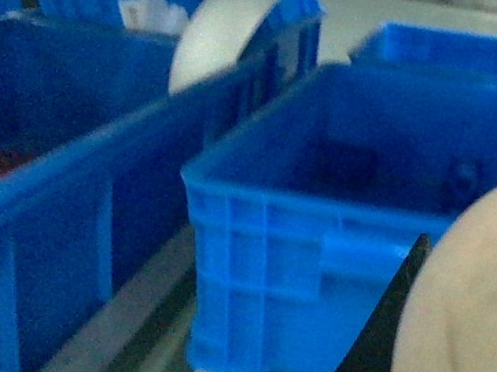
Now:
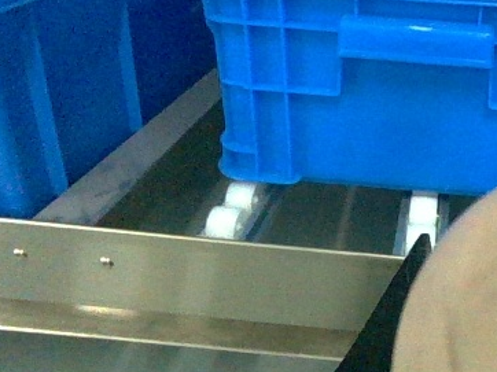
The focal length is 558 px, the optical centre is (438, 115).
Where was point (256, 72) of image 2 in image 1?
[234, 272]
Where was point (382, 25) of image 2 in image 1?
[364, 246]
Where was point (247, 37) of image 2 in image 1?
[229, 241]
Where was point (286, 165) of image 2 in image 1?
[255, 361]
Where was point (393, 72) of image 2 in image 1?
[372, 284]
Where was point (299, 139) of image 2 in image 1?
[272, 337]
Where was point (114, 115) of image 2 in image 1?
[84, 292]
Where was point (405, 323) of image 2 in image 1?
on the gripper
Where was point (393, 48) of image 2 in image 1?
[373, 269]
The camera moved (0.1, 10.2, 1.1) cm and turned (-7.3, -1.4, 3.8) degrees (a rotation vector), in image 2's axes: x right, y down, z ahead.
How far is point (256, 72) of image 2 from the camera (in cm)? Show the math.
In image 1: (234, 272)
Lens distortion: small
Corrected for the turn = (234, 272) rotated by (7.3, 1.4, -3.8) degrees = (263, 209)
Disparity in y = 209 - 72 = 137 px
Pixels from centre = 209 - 115 = 94 px
Depth = (focal length × move down - pixels from centre × move ahead) / disparity = (558 × 10.2 - 94 × 1.1) / 137 = (5691.6 - 103.4) / 137 = 5588.2 / 137 = 40.8 cm
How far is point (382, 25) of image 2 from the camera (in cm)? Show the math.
In image 1: (364, 246)
Lens distortion: small
Corrected for the turn = (364, 246) rotated by (7.3, 1.4, -3.8) degrees = (386, 177)
Disparity in y = 177 - 25 = 152 px
Pixels from centre = 177 - 115 = 62 px
Depth = (focal length × move down - pixels from centre × move ahead) / disparity = (558 × 10.2 - 62 × 1.1) / 152 = (5691.6 - 68.2) / 152 = 5623.4 / 152 = 37.0 cm
